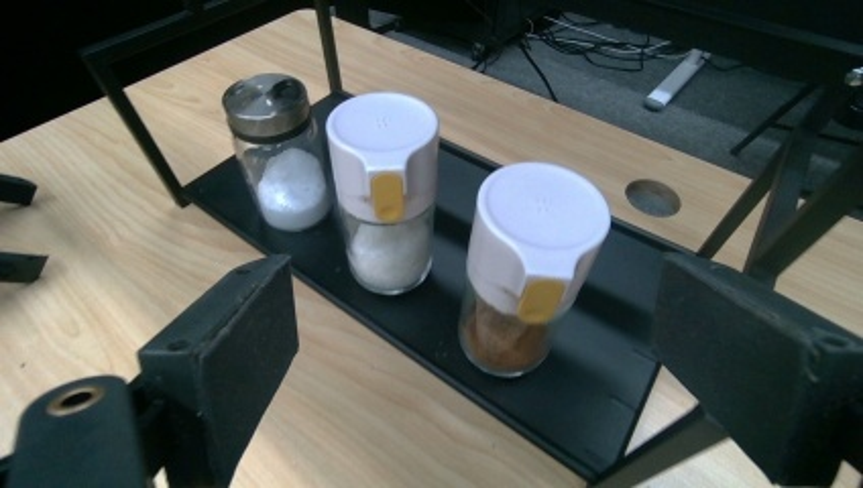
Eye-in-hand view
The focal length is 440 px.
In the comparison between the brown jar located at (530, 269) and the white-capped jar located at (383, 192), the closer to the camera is the brown jar.
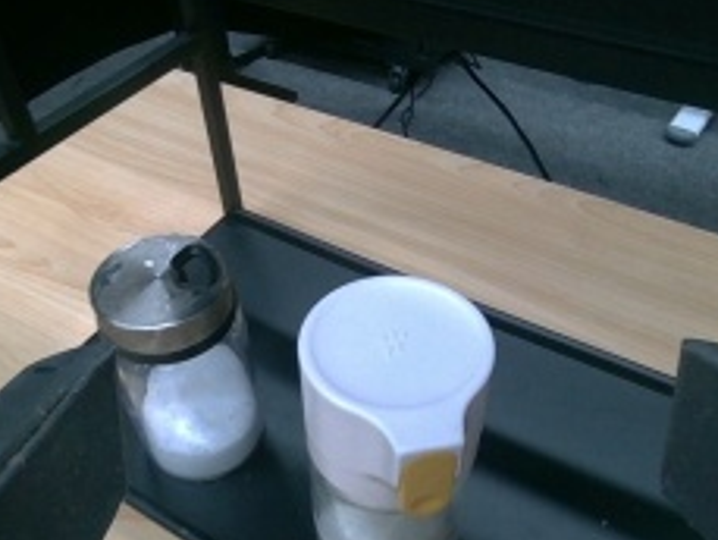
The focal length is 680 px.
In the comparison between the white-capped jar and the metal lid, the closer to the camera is the white-capped jar.
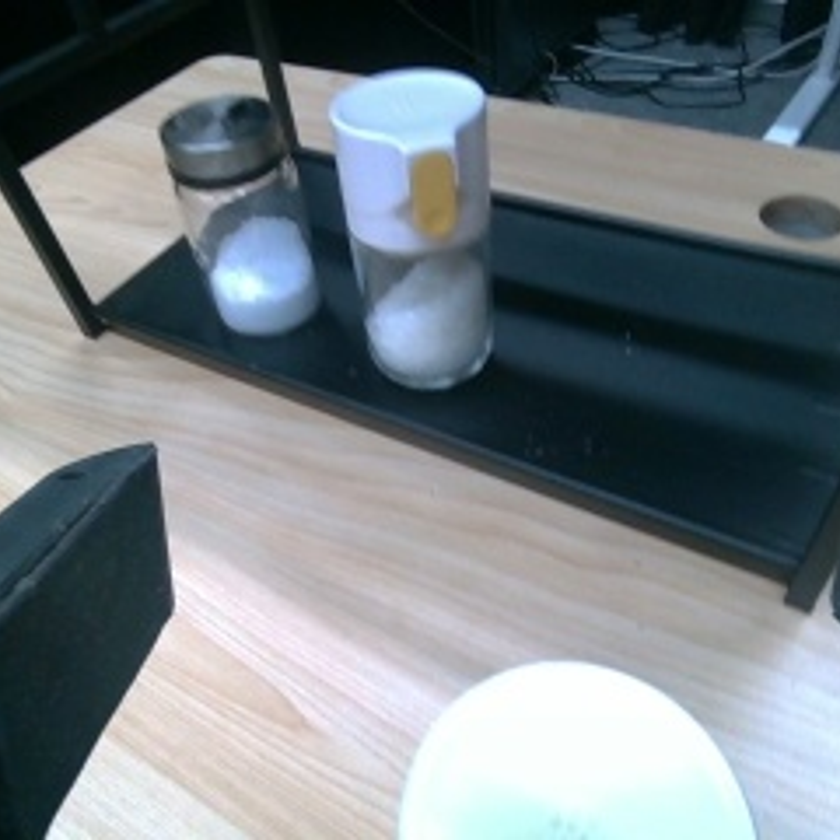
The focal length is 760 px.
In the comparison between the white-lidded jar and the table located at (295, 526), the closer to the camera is the white-lidded jar.
